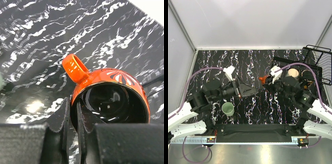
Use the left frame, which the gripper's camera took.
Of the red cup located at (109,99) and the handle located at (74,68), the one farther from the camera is the red cup.
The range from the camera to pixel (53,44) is 462 millimetres.
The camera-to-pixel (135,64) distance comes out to 465 millimetres.
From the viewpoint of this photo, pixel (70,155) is 337 millimetres away.
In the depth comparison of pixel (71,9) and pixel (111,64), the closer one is pixel (111,64).
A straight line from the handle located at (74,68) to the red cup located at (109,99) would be 64 millimetres long.
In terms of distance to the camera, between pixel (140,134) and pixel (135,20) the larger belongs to pixel (135,20).
